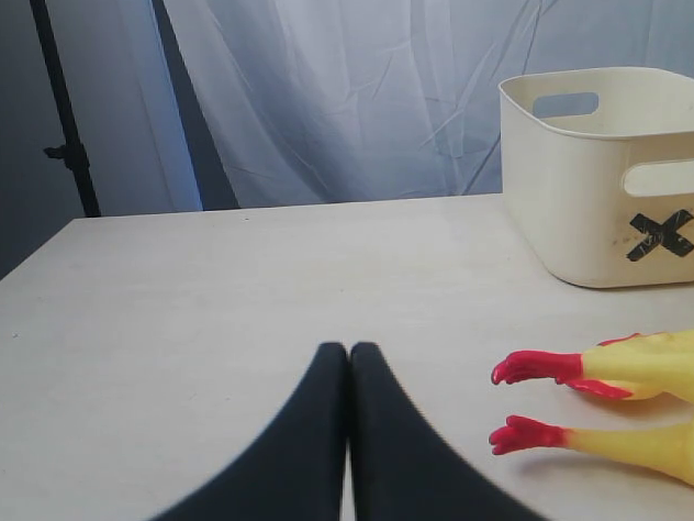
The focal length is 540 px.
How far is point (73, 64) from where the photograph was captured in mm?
919

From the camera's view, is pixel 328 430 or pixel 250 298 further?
pixel 250 298

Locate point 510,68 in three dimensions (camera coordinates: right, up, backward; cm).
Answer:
(23.1, 27.2, -76.1)

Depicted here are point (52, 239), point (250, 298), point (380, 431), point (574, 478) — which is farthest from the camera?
point (52, 239)

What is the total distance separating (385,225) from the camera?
65.6 cm

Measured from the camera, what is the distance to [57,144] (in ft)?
2.998

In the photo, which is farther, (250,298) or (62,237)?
(62,237)

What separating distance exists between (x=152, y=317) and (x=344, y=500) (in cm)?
46.4

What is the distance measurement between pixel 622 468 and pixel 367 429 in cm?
31.9

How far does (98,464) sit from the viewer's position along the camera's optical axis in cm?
38.1

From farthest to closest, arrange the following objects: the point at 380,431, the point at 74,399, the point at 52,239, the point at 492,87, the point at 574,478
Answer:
the point at 492,87 → the point at 52,239 → the point at 74,399 → the point at 574,478 → the point at 380,431

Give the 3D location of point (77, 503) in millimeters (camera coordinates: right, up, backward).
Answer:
(-171, -154, -354)

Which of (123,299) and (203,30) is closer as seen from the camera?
(123,299)

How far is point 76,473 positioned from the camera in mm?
376

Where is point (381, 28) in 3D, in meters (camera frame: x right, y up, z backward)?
(0.049, 0.329, -0.756)

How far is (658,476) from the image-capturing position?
331 millimetres

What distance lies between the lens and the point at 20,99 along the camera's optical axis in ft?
2.965

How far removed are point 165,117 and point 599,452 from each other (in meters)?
0.923

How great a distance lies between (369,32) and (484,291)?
44.4 centimetres

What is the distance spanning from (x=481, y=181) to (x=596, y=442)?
0.597 metres

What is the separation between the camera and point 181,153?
1.050m

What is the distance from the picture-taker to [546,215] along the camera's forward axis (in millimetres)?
508

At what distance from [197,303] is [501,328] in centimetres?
29.1
